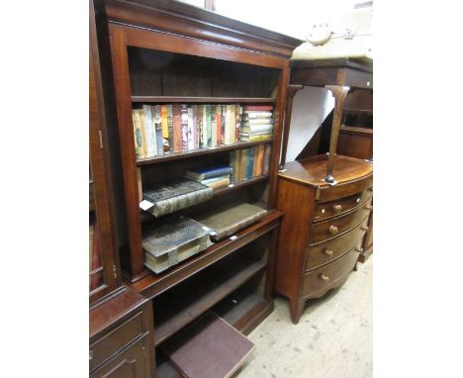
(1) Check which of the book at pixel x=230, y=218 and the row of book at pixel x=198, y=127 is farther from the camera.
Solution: The book.
